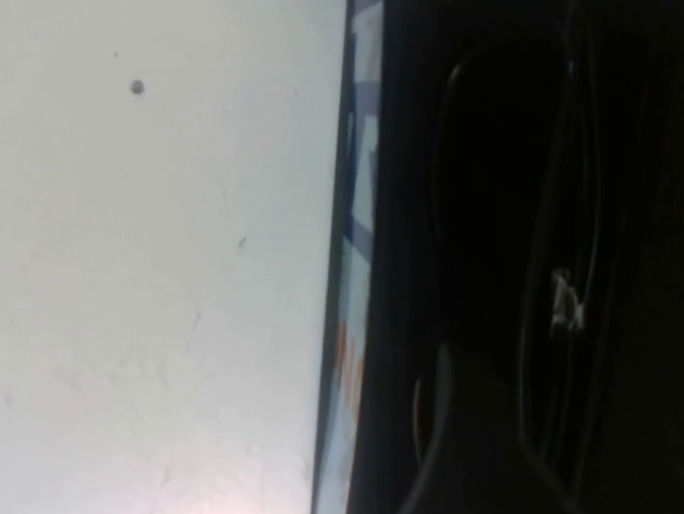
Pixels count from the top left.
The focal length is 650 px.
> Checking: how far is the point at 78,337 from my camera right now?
It's 6.9 inches away.
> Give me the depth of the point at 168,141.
Roughly 6.8 inches from the viewpoint.
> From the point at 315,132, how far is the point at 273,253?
It's about 1.4 inches.
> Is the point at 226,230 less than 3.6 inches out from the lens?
no
